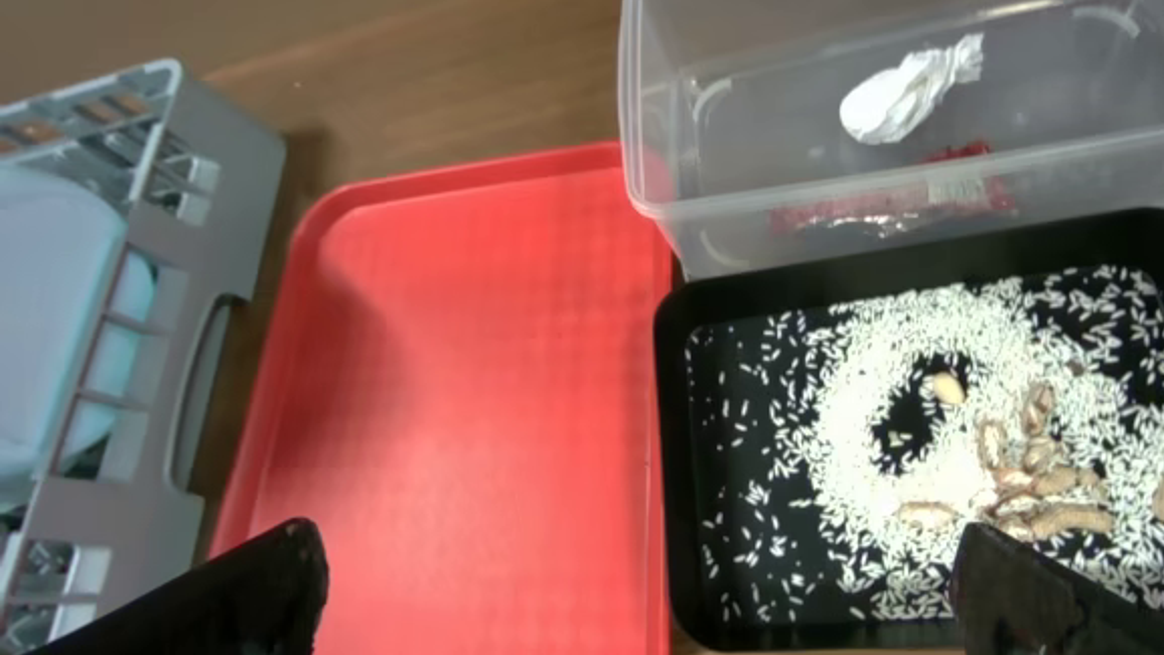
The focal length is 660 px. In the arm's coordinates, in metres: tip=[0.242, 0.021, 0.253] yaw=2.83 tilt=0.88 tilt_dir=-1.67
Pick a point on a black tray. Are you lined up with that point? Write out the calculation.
Black tray: at (1148, 240)
Where the gripper would land if lowered straight down: (770, 594)
Offset right in the picture ≈ 0.203 m
Offset up in the picture ≈ 0.162 m
Picture right, in the arm's axes = (cos(yaw), sin(yaw)) = (cos(2.83), sin(2.83)) = (-0.952, 0.307)
Picture up, in the arm's axes = (-sin(yaw), cos(yaw)) = (-0.307, -0.952)
Move = offset right * picture right + offset up * picture up = 0.203 * (-0.952, 0.307) + 0.162 * (-0.307, -0.952) = (-0.243, -0.092) m
Target = tip + move = (0.242, 0.021) + (-0.243, -0.092) = (-0.001, -0.071) m
Distance to move = sqrt((-0.243)^2 + (-0.092)^2) = 0.260 m
Lined up (within 0.02 m)? 0.260 >= 0.02, so no
